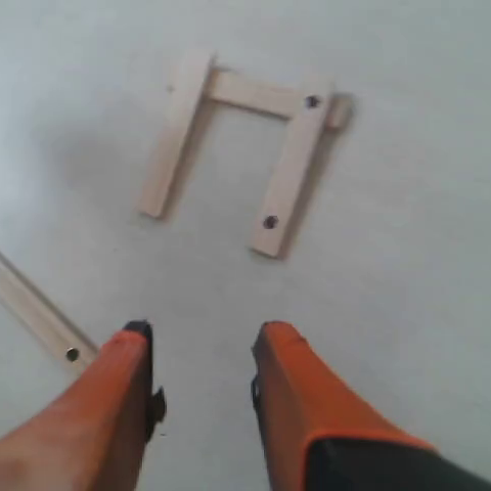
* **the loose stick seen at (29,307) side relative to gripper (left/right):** left
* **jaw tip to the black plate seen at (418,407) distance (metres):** No black plate in this image
